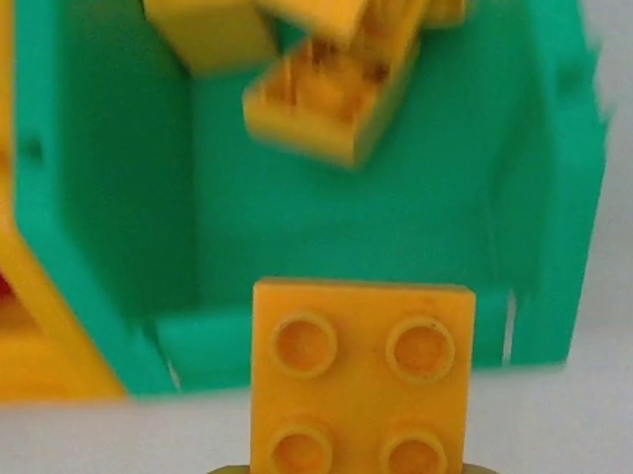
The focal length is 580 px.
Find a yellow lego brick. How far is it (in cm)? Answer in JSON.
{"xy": [359, 374], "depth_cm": 8.2}
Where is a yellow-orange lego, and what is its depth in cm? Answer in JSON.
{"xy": [327, 102], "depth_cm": 15.7}
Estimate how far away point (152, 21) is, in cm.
17.1
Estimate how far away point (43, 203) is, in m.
0.122
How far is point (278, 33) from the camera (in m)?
0.191
